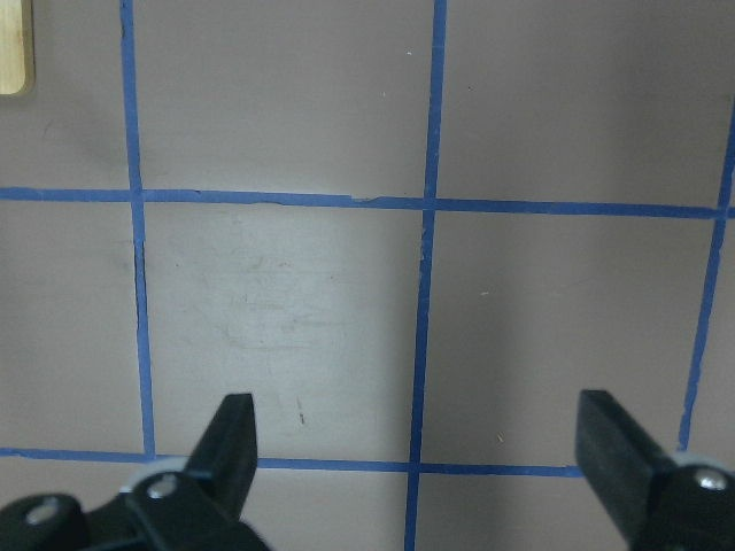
* **distance from camera to the surface at <455, 459>:** 0.484 m
* **the surface at <609, 335> camera distance:** 0.460 m
* **Distance (the surface at <312, 383>, the surface at <455, 459>):** 0.146 m
* **the surface at <312, 383> depth from viewpoint:** 0.470 m
* **farthest of the surface at <476, 458> and the surface at <659, 60>:** The surface at <476, 458>
* **depth at the surface at <124, 95>:** 0.422 m
